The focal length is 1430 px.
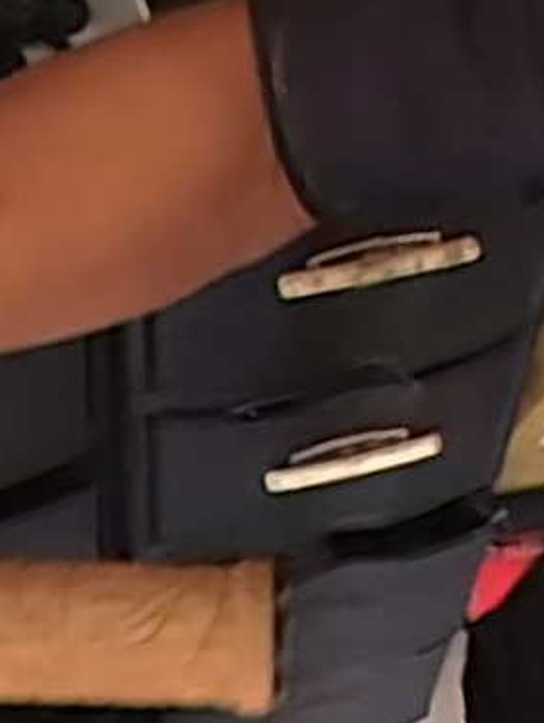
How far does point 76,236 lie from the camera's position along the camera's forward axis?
0.395 meters

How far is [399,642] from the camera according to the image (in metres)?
1.321

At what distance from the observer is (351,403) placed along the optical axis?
42.05 inches

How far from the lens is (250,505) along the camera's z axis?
1.108m

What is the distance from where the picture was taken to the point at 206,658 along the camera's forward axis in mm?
338

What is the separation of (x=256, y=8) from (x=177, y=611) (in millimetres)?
185

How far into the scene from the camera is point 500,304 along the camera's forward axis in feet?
3.486

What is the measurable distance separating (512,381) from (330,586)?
0.237m

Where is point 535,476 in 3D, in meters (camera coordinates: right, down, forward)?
(0.251, 0.109, 1.391)

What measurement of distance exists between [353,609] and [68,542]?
1.110ft

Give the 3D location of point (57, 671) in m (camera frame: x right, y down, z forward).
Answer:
(-0.051, 0.074, 0.339)

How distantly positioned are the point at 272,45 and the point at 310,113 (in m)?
0.025

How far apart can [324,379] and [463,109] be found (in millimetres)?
680

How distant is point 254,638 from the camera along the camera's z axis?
0.340 metres

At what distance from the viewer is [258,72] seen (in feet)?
1.357

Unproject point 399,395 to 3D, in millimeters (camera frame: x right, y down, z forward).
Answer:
(96, 25, 1086)

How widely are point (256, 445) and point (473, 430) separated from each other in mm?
203

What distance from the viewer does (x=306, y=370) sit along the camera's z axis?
103.8 cm
